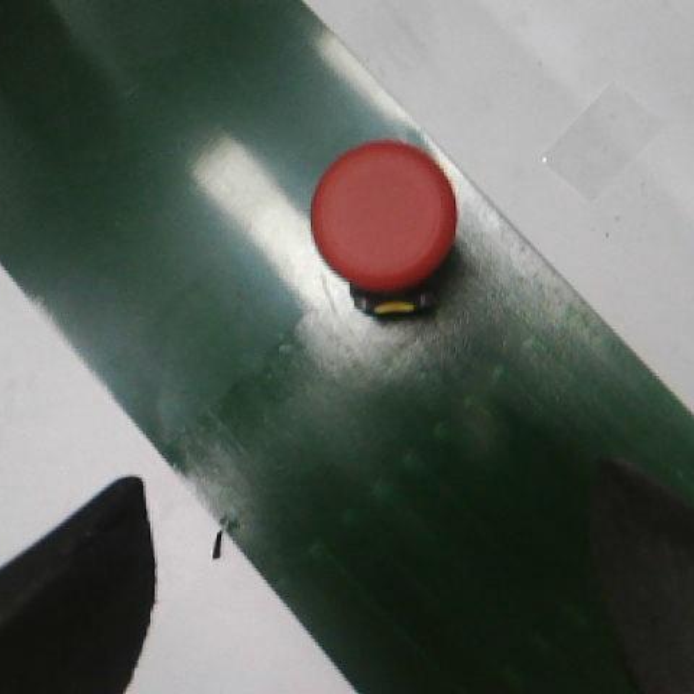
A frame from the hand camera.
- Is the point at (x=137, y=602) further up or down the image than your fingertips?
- down
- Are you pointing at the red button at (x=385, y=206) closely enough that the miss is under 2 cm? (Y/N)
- N
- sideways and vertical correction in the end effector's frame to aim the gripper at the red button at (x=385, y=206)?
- right: 0.2 cm / up: 3.4 cm
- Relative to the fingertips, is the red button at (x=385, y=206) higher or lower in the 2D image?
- higher
